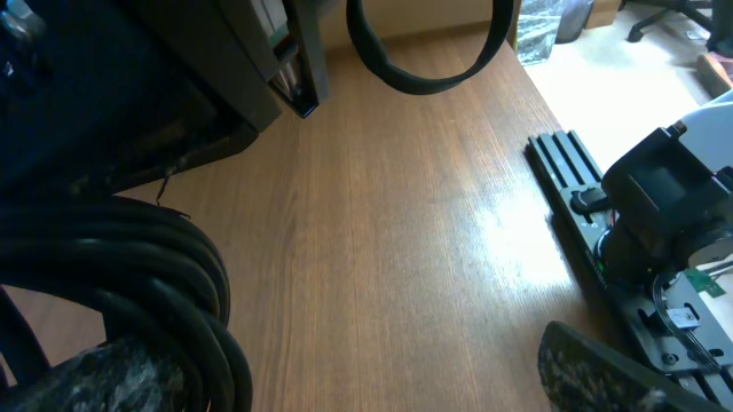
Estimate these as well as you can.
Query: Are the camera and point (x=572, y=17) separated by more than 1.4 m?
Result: Yes
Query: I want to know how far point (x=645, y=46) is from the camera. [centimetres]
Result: 193 cm
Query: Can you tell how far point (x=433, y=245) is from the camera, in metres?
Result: 0.44 m
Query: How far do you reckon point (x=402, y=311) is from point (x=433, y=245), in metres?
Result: 0.09 m
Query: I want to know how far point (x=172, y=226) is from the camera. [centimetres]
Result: 8 cm
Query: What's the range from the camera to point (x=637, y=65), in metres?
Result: 1.84 m
